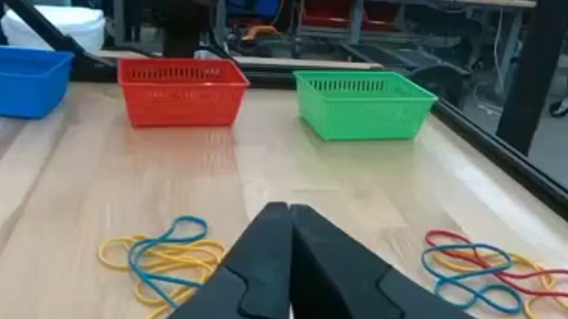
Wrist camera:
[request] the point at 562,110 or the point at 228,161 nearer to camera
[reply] That would be the point at 228,161.
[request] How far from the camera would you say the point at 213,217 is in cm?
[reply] 42.0 cm, roughly.
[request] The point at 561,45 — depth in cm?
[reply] Looks like 187.3 cm.
